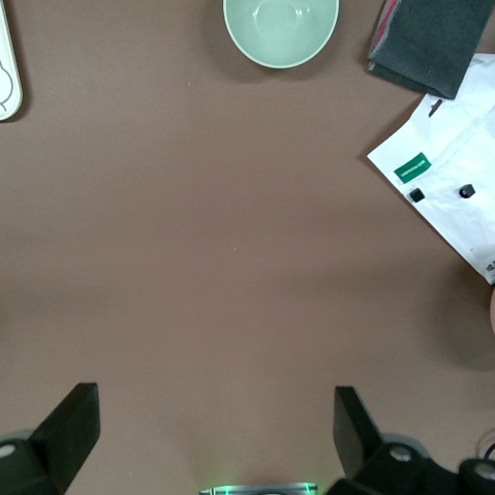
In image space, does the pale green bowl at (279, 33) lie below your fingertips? No
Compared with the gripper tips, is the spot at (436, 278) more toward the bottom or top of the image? Top
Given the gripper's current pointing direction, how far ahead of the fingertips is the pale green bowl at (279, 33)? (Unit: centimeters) 32.8 cm
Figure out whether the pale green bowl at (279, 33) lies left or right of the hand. Right
